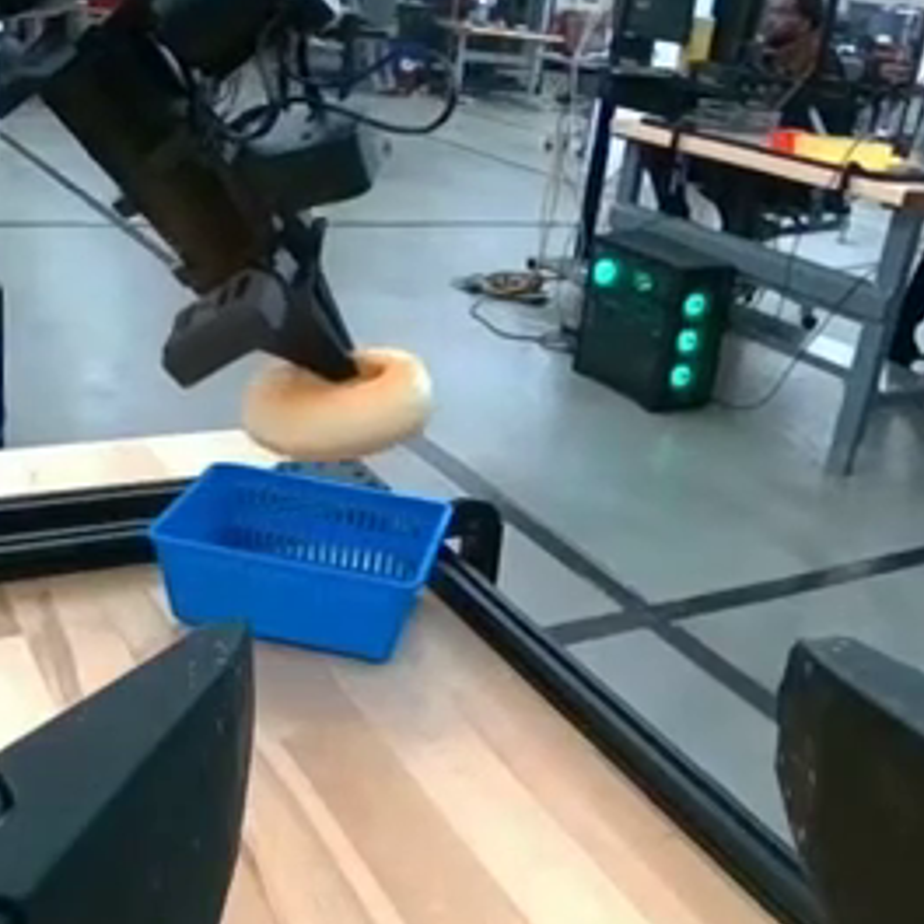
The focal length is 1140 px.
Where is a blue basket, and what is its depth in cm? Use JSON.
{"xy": [278, 568], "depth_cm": 61.4}
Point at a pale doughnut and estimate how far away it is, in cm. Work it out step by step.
Location: (320, 418)
Endpoints: (242, 418), (429, 396)
Apparent size = sqrt((429 - 242)^2 + (418 - 396)^2) = 188 px
Real size ≈ 10.2 cm
Depth = focal length * real size / apparent size = 1140 * 10.2 / 188 = 61.9 cm
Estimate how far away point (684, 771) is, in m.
0.547
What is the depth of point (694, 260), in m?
3.543
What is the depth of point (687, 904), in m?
0.483
